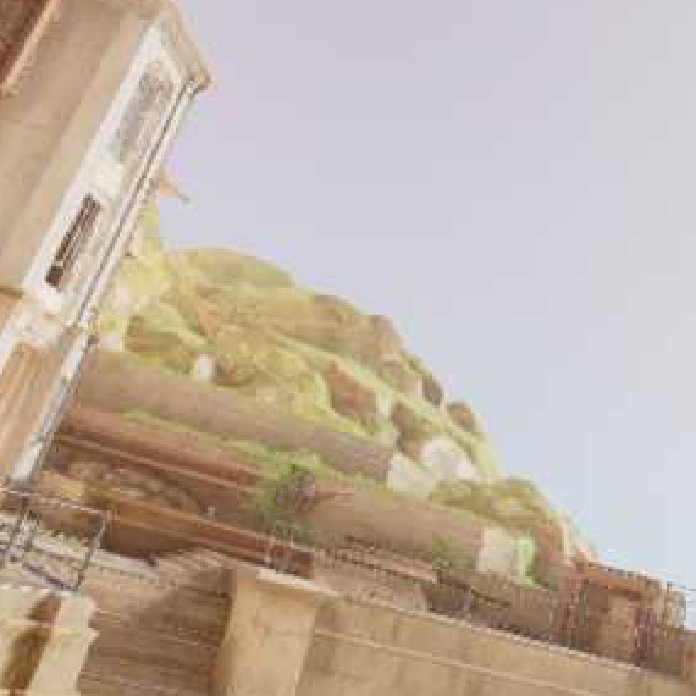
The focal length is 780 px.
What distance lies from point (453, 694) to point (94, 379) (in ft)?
43.2

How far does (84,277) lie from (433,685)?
12.9m

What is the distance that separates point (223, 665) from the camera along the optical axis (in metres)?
14.6

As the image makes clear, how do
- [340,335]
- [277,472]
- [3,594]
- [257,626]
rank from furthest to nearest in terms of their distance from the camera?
[340,335] > [277,472] > [257,626] > [3,594]

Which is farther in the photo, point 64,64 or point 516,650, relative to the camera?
point 64,64

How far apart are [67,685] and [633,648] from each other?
1401 centimetres

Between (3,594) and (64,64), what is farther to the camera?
(64,64)

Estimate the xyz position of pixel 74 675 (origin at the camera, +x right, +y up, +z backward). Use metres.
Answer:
(-3.17, -3.78, -10.43)

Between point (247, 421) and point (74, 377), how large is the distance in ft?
18.6

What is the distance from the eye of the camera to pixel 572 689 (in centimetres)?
1737

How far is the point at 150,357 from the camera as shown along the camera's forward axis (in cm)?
2805

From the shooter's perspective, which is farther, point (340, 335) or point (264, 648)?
point (340, 335)

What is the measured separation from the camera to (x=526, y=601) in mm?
21329

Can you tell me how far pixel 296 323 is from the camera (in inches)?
1470

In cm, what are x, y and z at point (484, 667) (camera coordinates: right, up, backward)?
(288, -630, -1665)

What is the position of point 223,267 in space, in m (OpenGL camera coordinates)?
(-6.36, 4.55, -42.04)

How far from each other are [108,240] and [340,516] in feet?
33.0

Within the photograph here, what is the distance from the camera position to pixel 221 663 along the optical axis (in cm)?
1474

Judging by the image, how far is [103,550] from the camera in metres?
19.5

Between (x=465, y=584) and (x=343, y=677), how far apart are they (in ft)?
23.8

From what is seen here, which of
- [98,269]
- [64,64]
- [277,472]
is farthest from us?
[277,472]

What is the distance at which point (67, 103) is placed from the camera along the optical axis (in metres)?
19.6

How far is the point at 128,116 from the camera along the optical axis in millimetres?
21355
